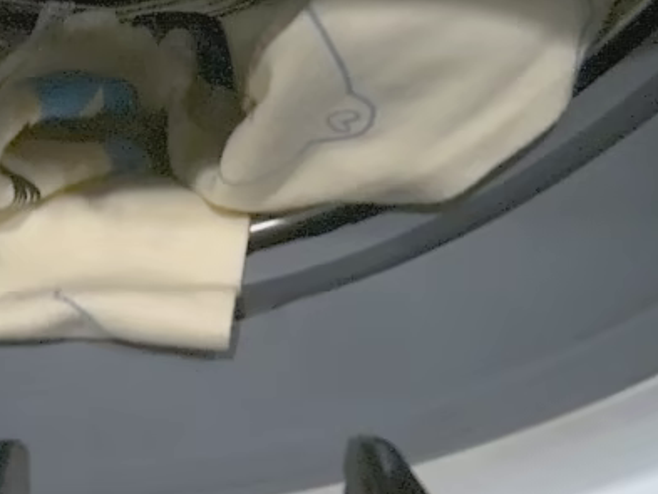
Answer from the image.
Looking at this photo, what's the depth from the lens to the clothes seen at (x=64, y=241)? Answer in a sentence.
The camera depth at the clothes seen at (x=64, y=241) is 9.3 inches.

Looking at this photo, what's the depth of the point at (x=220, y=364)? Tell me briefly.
The camera depth at the point at (x=220, y=364) is 9.4 inches.

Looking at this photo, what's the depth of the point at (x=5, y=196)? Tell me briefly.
The camera depth at the point at (x=5, y=196) is 9.1 inches.

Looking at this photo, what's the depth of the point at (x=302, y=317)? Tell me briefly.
The camera depth at the point at (x=302, y=317) is 9.5 inches.

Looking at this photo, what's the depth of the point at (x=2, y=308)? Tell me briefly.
The camera depth at the point at (x=2, y=308) is 8.8 inches.

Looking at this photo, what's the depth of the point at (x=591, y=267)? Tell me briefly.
The camera depth at the point at (x=591, y=267) is 8.1 inches.

